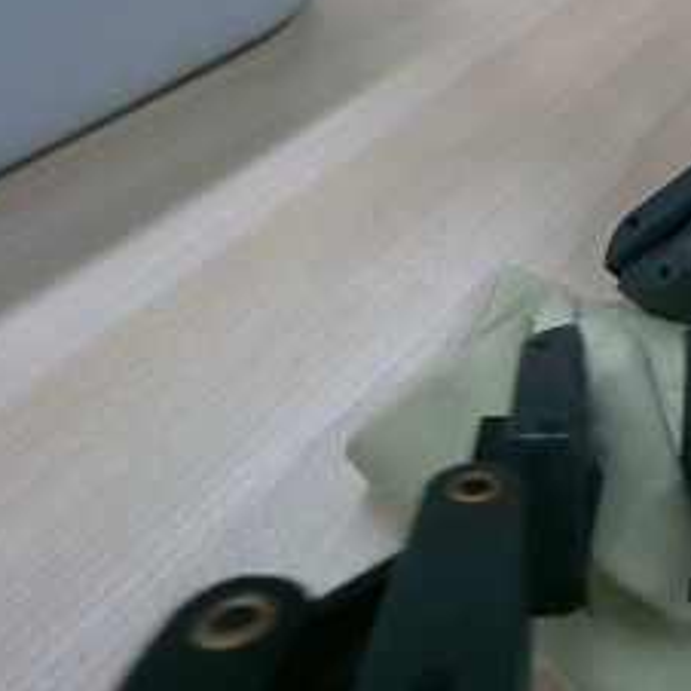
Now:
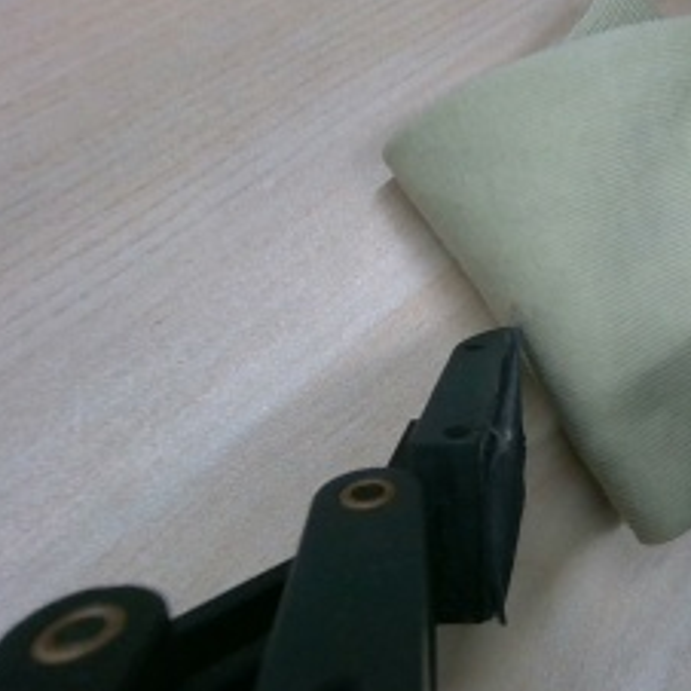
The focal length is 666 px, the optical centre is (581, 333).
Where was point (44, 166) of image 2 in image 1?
[67, 526]
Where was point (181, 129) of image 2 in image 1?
[180, 466]
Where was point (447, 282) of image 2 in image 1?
hidden
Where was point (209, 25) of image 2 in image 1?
[199, 366]
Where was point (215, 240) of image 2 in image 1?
[212, 562]
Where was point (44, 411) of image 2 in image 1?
out of view
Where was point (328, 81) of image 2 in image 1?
[301, 392]
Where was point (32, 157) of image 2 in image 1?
[57, 520]
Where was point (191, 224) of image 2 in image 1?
[191, 552]
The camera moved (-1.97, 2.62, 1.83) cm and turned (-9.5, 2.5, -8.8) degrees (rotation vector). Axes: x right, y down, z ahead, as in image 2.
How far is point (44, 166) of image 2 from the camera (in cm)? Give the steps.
Same point in image 1: (67, 526)
Lens distortion: small
Without the rotation = (67, 526) rotated by (9.5, -2.5, 8.8) degrees = (17, 333)
Shift in y = 333 - 166 = 167 px
Pixels from centre = 333 - 333 = 0 px
Depth = (focal length * move down - pixels from centre * move ahead) / shift = (666 * 2.62 - 0 * 1.83) / 167 = (1744.92 - 0) / 167 = 1744.92 / 167 = 10.4 cm
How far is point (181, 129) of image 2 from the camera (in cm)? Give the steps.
Same point in image 1: (180, 466)
Lens distortion: small
Without the rotation = (180, 466) rotated by (9.5, -2.5, 8.8) degrees = (137, 291)
Shift in y = 291 - 129 = 162 px
Pixels from centre = 291 - 333 = -42 px
Depth = (focal length * move down - pixels from centre * move ahead) / shift = (666 * 2.62 - (-42) * 1.83) / 162 = (1744.92 - (-76.86)) / 162 = 1821.78 / 162 = 11.2 cm
